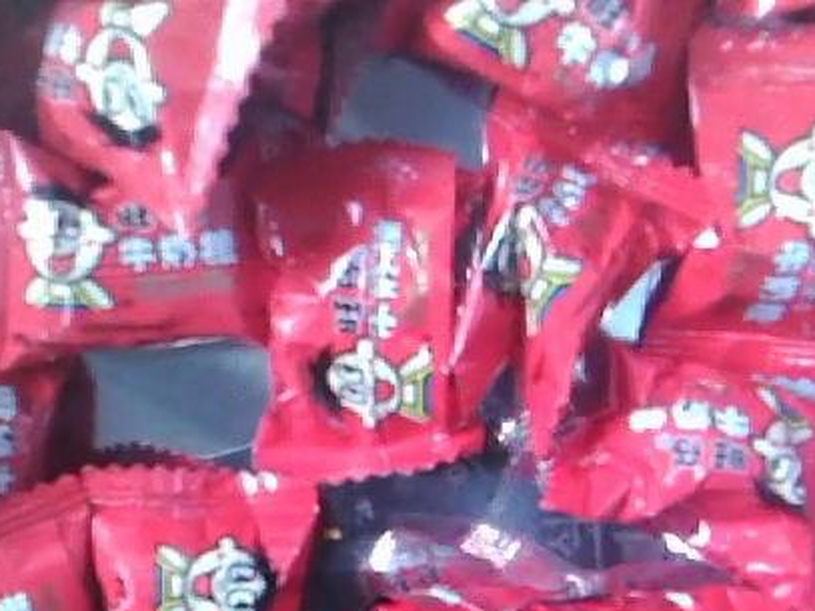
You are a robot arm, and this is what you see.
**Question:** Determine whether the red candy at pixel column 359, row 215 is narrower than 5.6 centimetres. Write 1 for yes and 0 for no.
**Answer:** 1

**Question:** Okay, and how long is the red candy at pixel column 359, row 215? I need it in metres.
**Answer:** 0.040 metres

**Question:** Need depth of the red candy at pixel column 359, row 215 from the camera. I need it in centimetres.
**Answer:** 11.9 centimetres

